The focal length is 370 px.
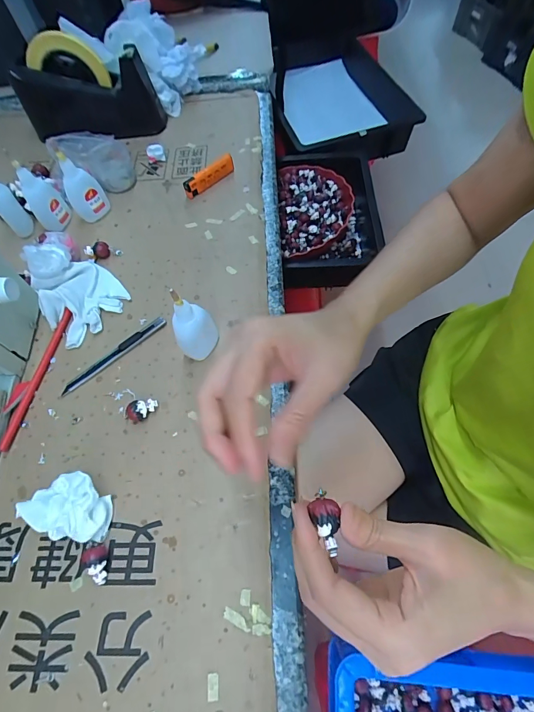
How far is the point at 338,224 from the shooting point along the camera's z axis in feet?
2.261

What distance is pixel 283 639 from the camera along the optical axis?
289mm

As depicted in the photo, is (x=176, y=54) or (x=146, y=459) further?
(x=176, y=54)

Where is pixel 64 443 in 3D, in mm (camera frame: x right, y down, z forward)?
(-203, 87, 367)

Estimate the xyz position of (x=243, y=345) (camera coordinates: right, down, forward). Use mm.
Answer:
(-13, -6, 210)

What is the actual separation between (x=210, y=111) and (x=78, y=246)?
0.339m

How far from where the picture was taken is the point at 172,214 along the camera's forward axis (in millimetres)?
504

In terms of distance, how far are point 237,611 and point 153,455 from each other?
0.151 meters

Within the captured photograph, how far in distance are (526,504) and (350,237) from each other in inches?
23.16

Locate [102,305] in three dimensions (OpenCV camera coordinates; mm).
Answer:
(-193, -59, 432)

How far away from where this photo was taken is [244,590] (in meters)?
0.299

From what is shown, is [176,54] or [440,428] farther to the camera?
[176,54]

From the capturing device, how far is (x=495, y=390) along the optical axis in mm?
296

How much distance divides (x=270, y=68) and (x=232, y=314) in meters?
0.780

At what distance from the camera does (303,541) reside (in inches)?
7.71

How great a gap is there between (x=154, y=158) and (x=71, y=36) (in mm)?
195

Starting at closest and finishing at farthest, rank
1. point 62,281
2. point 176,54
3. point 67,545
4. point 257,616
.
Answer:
point 257,616
point 67,545
point 62,281
point 176,54

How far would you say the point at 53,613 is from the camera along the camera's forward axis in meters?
0.301

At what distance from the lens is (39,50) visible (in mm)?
546

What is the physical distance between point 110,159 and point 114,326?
272mm

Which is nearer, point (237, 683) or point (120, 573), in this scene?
point (237, 683)

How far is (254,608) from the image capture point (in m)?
0.293

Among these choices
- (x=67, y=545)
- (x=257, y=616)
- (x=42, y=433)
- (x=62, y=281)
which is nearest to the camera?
(x=257, y=616)
